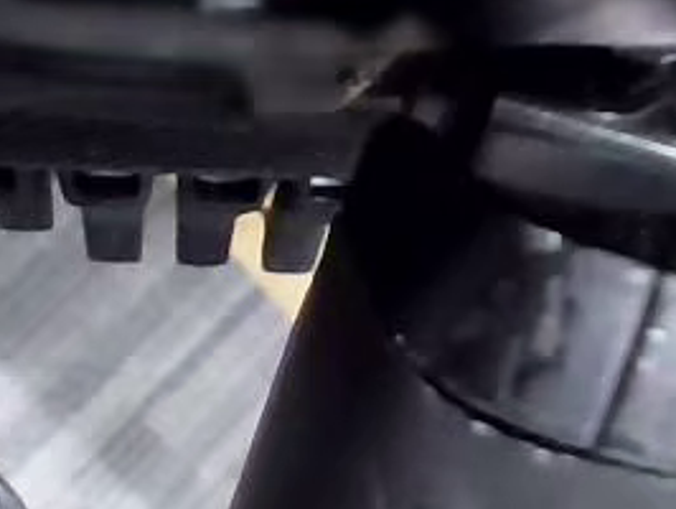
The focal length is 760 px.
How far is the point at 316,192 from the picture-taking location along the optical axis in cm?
11.0

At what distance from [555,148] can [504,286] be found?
1.0cm

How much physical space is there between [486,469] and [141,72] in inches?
1.38

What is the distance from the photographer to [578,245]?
49 millimetres

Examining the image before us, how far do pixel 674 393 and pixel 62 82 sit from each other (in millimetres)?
45

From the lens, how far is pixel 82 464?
58.8cm

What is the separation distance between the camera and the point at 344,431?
51 millimetres

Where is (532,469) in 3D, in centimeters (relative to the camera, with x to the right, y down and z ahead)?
(1.2, 1.3, 4.9)

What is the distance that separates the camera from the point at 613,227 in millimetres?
52

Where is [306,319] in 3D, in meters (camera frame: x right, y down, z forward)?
(-0.002, 0.005, 0.057)

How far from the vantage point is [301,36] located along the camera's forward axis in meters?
0.05

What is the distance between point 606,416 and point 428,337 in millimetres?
11

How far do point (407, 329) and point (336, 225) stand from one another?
0.035 ft

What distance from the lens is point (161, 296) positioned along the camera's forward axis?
2.001ft

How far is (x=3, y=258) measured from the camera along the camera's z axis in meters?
0.55

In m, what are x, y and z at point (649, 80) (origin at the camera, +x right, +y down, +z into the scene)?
(0.020, -0.011, 0.055)

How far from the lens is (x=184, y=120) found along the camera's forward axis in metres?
0.07
